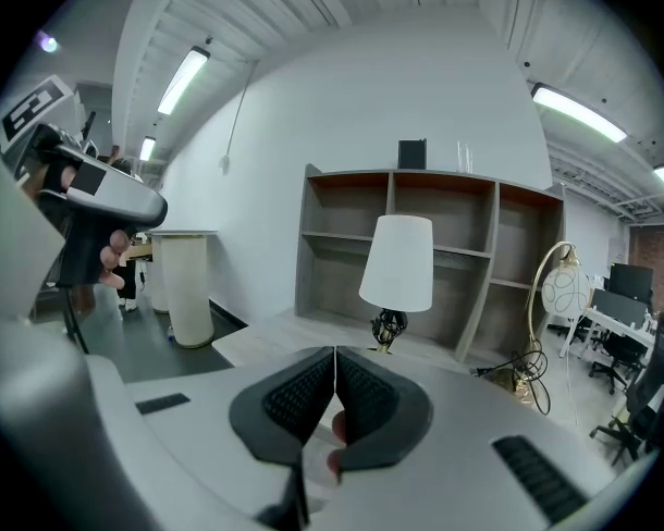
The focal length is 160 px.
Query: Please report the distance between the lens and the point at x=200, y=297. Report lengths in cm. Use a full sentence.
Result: Looking through the camera, the point at x=200, y=297 is about 80.3 cm away.
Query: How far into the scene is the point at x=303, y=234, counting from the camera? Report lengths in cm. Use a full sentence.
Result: The distance from the camera to the point at x=303, y=234 is 55.8 cm.
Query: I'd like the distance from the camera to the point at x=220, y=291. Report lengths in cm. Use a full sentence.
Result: The distance from the camera to the point at x=220, y=291 is 113.9 cm.
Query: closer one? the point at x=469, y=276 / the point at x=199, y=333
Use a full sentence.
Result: Between the point at x=469, y=276 and the point at x=199, y=333, the one that comes first in depth is the point at x=469, y=276.
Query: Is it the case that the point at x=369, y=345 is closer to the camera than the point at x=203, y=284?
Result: Yes
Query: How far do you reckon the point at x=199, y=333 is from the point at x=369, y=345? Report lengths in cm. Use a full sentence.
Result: The Euclidean distance from the point at x=199, y=333 to the point at x=369, y=345 measures 98.2 cm.
